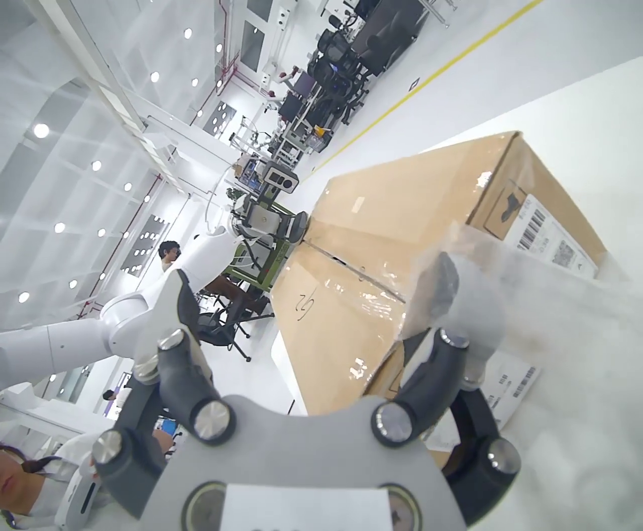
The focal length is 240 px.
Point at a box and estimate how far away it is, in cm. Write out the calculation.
Position in the image: (373, 220)
Edges: (282, 335), (551, 175)
Apparent size = sqrt((551 - 282)^2 + (335 - 175)^2) = 313 px
Physical size: about 29.4 cm
Distance from the camera = focal length * physical size / apparent size = 240 * 29.4 / 313 = 22.5 cm
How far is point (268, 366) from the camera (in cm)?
206.7
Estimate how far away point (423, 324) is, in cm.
8.5
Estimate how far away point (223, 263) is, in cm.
51.9
